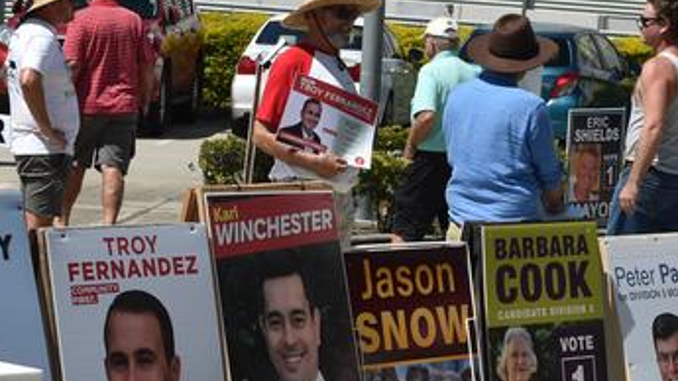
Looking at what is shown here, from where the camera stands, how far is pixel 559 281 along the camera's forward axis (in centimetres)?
869

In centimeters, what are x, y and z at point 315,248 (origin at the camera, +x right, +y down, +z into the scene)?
(-8, 21, 785)

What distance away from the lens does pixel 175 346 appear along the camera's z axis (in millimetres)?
7434

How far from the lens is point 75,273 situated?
7232 mm

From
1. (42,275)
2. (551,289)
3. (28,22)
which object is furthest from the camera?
(28,22)

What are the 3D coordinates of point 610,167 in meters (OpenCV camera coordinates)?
(2.02, -0.17, 16.24)

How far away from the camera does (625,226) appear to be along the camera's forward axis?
1025 centimetres

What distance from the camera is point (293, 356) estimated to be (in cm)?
774

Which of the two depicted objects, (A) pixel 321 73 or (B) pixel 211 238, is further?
(A) pixel 321 73

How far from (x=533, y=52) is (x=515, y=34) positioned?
14cm

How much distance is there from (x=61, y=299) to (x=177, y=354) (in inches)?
19.0

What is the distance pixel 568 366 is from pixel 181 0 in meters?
18.0

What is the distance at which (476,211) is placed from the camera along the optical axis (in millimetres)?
9282

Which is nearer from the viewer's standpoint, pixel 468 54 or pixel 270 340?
pixel 270 340

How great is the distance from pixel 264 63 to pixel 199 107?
55.6ft

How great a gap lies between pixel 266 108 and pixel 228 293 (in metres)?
1.66

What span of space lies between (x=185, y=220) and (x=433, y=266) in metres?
1.06

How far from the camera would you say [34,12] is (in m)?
10.8

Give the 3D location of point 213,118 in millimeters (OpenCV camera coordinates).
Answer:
(-1571, -896, 27492)

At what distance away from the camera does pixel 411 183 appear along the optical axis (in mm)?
12629

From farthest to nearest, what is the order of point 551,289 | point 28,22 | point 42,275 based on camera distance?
point 28,22
point 551,289
point 42,275

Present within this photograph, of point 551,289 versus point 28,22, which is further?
point 28,22

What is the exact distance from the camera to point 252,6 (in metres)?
32.6
